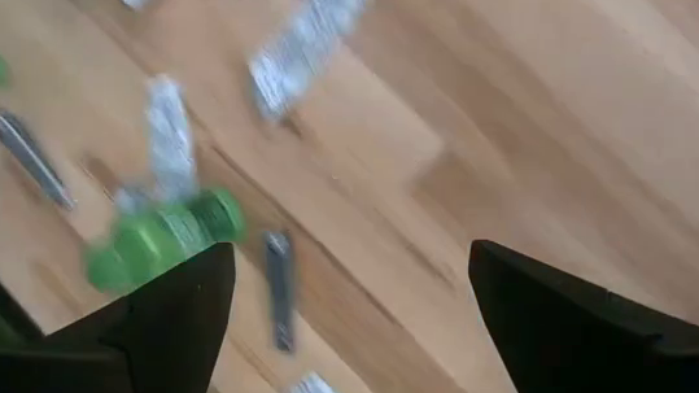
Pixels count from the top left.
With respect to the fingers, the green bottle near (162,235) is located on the left.
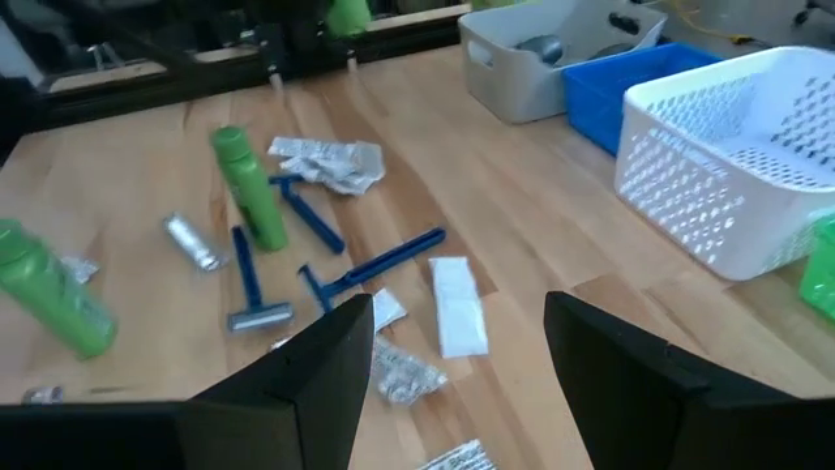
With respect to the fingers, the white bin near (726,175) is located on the right.
